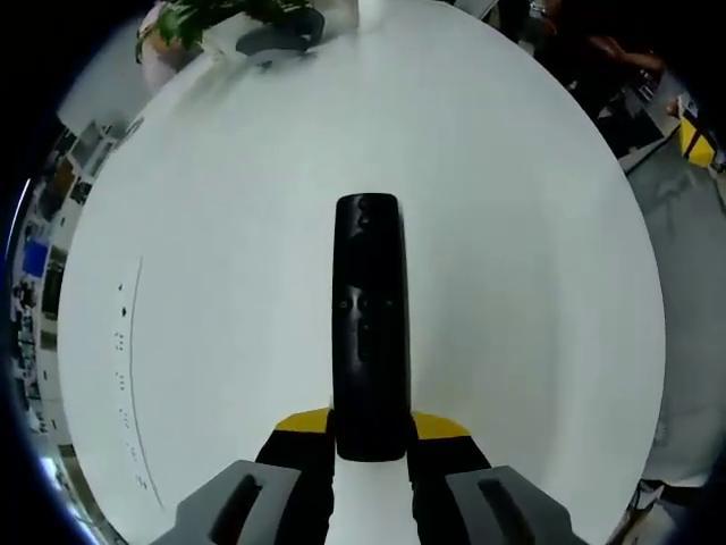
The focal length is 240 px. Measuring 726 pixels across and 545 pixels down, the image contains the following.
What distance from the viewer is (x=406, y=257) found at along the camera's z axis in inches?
5.80

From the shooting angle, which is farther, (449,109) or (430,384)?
(449,109)

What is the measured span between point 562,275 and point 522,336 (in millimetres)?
61

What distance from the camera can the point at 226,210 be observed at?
16.4cm

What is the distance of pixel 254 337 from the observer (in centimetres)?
14.2

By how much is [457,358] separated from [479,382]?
0.071 ft

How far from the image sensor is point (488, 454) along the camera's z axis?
0.389 feet

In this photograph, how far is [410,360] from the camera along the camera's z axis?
13.0 cm

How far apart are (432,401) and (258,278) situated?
13.7 cm

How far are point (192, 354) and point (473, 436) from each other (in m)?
0.209

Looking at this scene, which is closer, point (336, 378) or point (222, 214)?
point (336, 378)

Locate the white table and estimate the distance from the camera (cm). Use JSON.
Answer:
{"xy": [227, 227], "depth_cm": 16.0}

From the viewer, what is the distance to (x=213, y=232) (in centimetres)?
16.0

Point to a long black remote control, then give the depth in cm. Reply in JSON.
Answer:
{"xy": [369, 329], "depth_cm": 11.5}

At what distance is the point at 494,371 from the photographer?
0.131m

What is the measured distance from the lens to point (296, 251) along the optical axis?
0.498 ft

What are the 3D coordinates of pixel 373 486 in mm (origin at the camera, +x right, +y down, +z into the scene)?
(-1, 129, 119)

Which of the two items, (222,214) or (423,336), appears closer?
(423,336)

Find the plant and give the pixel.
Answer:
[216,17]

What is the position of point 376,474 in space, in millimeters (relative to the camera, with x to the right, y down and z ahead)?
(1, 118, 121)
